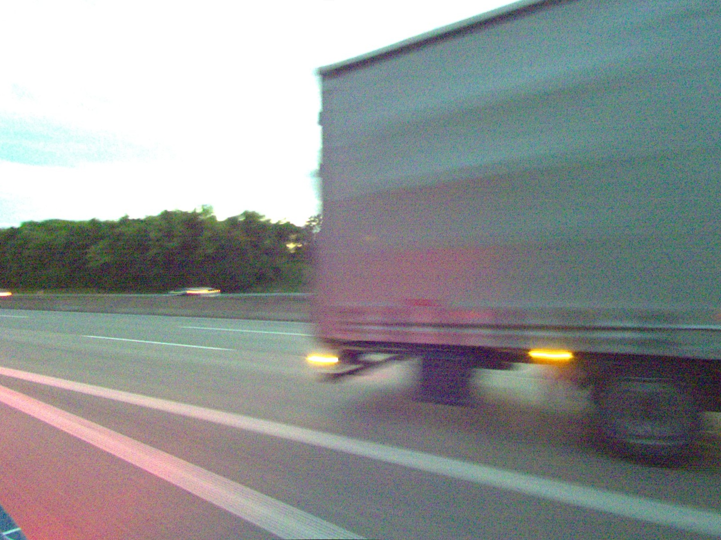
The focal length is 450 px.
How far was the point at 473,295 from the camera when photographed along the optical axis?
14.0 ft

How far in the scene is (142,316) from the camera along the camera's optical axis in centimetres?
2336

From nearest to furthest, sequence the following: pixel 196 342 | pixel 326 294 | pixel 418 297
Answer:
pixel 418 297, pixel 326 294, pixel 196 342

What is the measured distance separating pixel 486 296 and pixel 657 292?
128 centimetres

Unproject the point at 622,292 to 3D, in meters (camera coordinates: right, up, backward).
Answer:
(2.08, -0.18, -3.74)

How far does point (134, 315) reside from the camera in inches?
942

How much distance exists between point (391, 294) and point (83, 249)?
280ft

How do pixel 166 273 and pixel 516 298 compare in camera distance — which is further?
pixel 166 273

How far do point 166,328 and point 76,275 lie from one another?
73386 mm

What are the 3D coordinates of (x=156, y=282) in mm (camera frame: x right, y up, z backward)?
(-32284, -1969, -69210)

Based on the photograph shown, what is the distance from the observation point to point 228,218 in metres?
77.4

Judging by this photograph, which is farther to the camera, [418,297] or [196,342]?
[196,342]

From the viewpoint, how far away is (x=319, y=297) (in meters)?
5.14

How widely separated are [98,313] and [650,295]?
93.2ft

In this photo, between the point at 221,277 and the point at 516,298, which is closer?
the point at 516,298

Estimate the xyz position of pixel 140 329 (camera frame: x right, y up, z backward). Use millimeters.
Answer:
(-7693, -2026, -15283)

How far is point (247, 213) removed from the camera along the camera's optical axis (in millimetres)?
72721

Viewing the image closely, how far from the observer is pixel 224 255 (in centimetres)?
7000

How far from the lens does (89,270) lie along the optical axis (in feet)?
237

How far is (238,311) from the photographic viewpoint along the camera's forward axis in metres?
20.4

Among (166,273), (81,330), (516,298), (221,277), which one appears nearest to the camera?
(516,298)

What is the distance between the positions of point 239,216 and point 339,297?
76332 mm

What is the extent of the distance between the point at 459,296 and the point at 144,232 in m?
77.1
